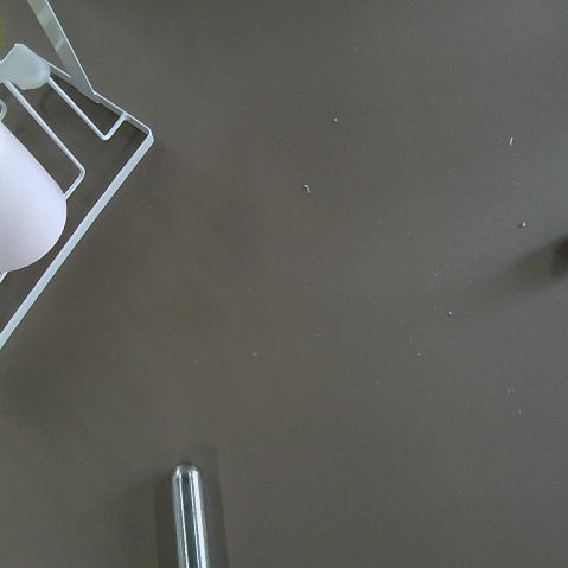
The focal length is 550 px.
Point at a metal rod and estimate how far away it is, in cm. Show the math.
Pixel: (186, 476)
Opposite edges: (175, 517), (204, 514)
Apparent size = sqrt((204 - 175)**2 + (517 - 514)**2) = 29 px
True size ~ 2.1 cm
Distance from the camera = focal length * true size / apparent size = 550 * 2.1 / 29 = 39.8 cm
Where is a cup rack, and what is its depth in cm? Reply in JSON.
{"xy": [72, 75], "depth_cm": 41.1}
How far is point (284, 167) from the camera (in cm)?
44.2
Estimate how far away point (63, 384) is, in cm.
40.8
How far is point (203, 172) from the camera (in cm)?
43.8
